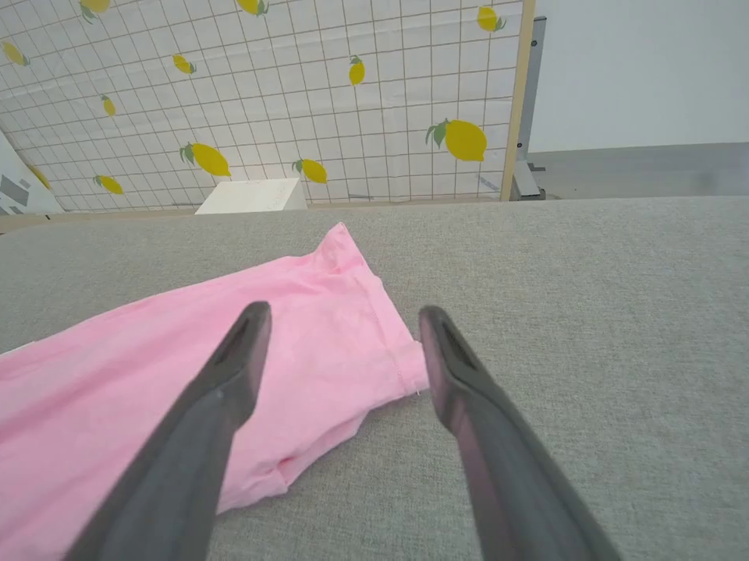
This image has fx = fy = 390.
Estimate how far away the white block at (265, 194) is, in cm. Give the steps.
Real size ≈ 23.8 cm
Endpoints: (206, 198), (303, 193)
Size in the image = √((303 - 206)² + (198 - 193)²) = 97 px
Depth = focal length · real size / size in the image = 390 · 23.8 / 97 = 95.7 cm
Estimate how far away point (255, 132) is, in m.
0.863
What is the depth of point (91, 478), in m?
0.197
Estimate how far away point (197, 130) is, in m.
0.887
